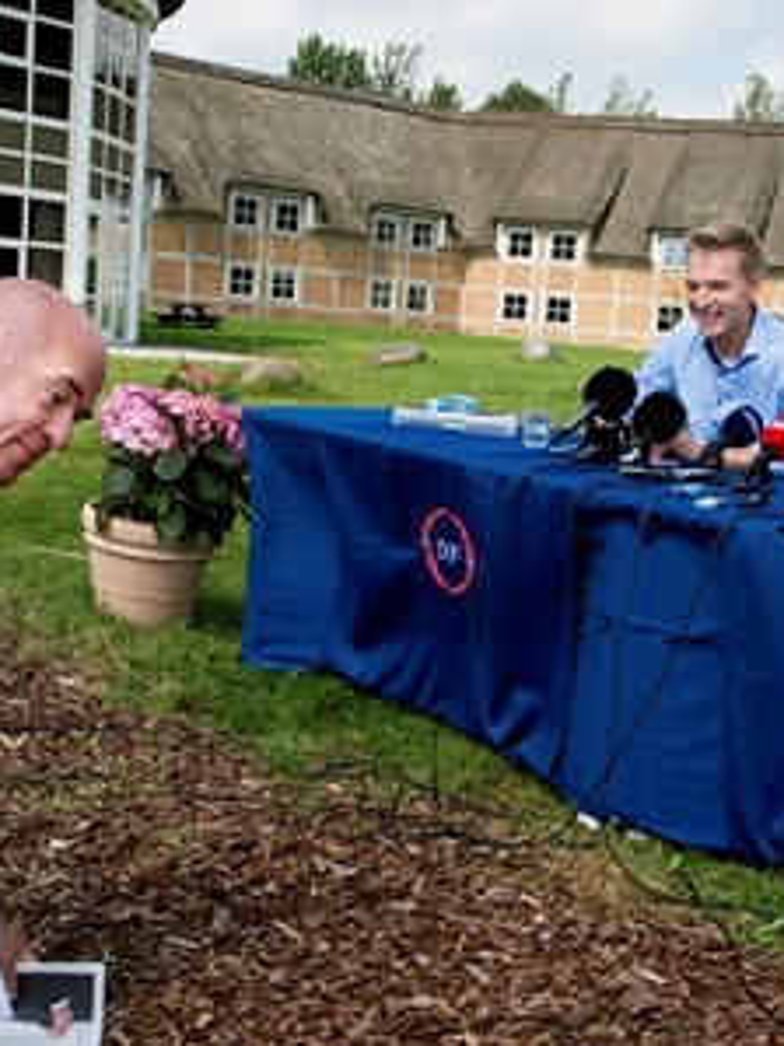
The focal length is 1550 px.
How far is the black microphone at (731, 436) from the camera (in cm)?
460.2
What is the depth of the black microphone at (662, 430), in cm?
460.9
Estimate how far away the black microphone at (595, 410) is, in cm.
473.0
